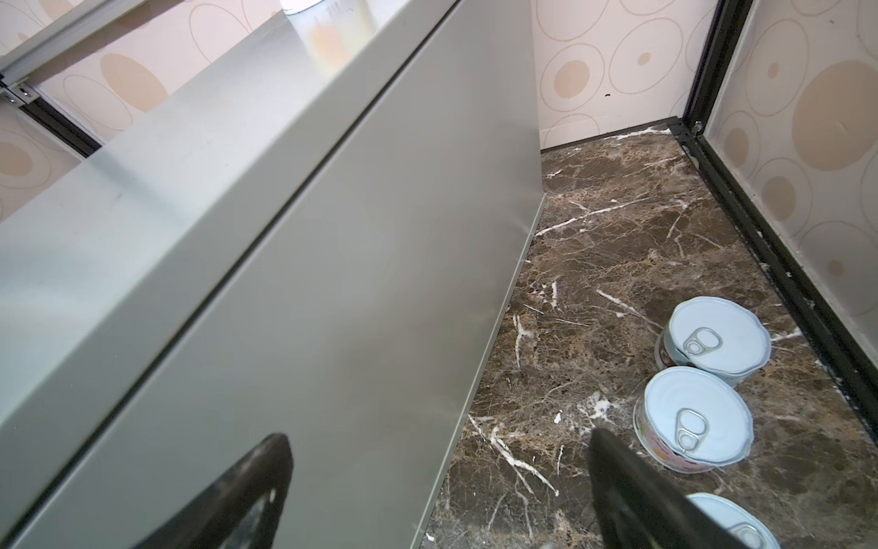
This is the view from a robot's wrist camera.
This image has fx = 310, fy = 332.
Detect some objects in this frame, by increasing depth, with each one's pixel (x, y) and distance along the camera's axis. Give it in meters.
- gray metal cabinet: [360, 330]; 0.185 m
- white tin can: [730, 517]; 0.226 m
- white tin can: [689, 420]; 0.263 m
- white tin can: [720, 337]; 0.288 m

